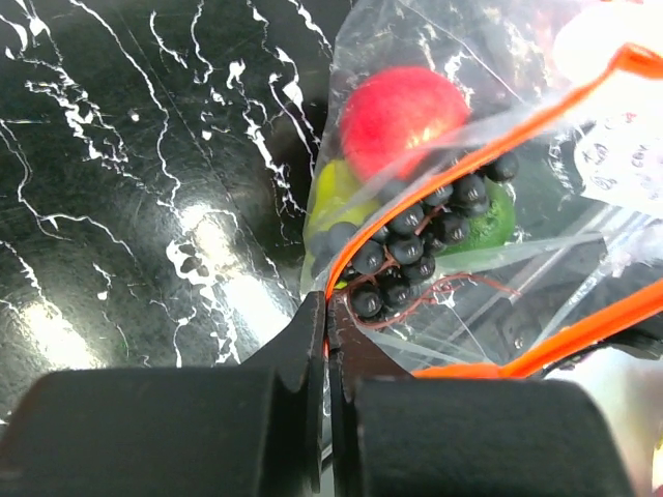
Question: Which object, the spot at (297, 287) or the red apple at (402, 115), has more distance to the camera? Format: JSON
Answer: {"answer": "spot at (297, 287)"}

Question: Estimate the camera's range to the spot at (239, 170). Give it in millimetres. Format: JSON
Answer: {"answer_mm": 314}

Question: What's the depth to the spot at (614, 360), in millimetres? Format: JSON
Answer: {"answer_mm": 551}

